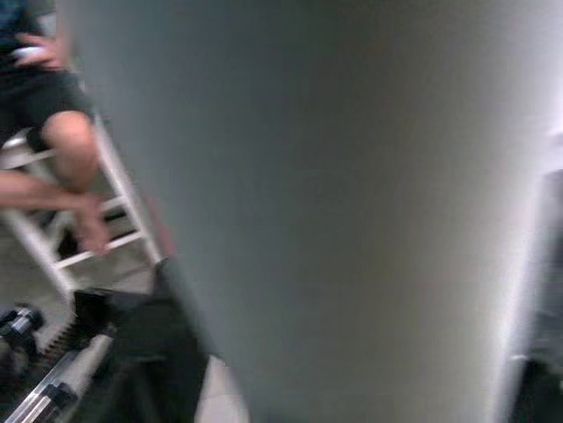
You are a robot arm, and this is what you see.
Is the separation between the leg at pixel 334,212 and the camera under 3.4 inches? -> yes
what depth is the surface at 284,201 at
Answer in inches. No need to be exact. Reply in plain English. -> The camera's distance to the surface at 284,201 comes out to 2 inches.
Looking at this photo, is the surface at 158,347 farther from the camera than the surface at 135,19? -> yes
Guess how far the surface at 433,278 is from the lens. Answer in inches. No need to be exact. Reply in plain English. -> Along the camera's viewing axis, the surface at 433,278 is 2 inches out.
